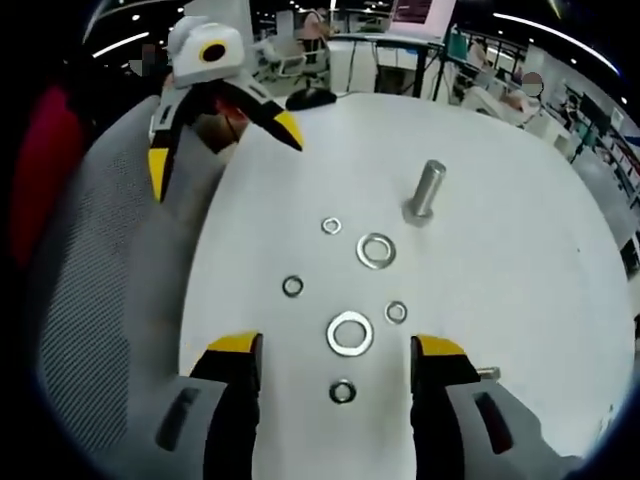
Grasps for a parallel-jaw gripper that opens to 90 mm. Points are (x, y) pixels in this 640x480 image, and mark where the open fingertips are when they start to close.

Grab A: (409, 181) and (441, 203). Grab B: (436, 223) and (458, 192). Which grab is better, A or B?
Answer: A

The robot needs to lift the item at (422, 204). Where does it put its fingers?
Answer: [[403, 170], [450, 214]]

